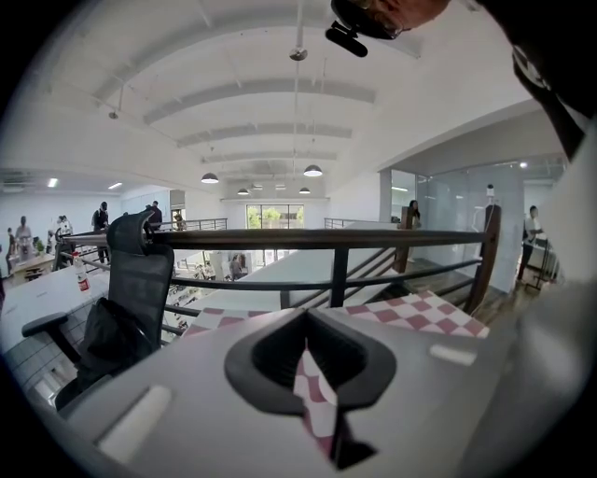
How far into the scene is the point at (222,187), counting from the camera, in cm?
~512.0 cm
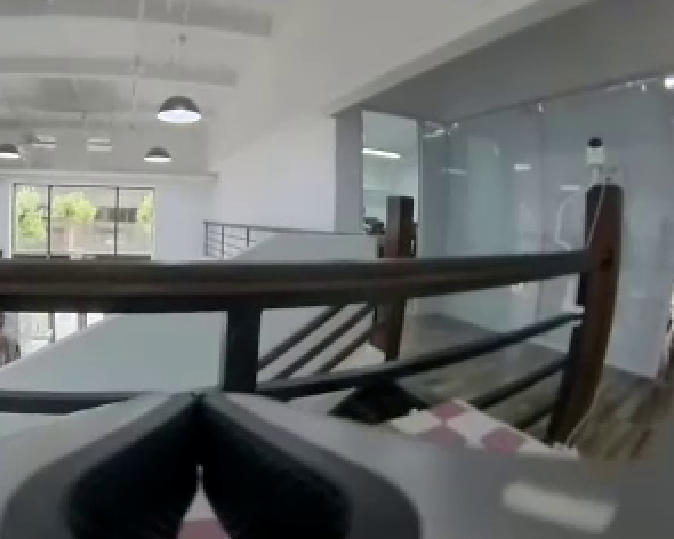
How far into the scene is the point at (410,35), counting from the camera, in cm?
~218.9 cm
